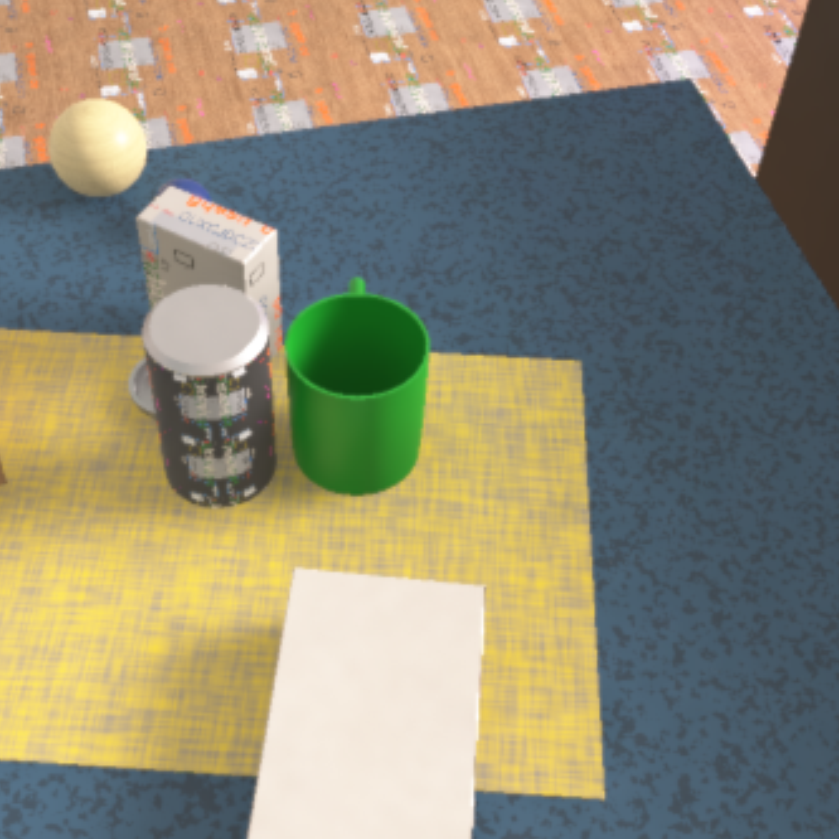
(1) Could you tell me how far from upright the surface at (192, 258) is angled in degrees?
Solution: 1°.
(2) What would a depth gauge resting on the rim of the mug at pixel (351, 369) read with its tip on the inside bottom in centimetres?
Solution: 8.6 cm.
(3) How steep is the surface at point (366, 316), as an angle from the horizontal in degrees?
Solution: 90°.
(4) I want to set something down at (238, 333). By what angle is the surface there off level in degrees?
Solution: 1°.
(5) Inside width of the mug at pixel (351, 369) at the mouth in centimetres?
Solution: 7.6 cm.
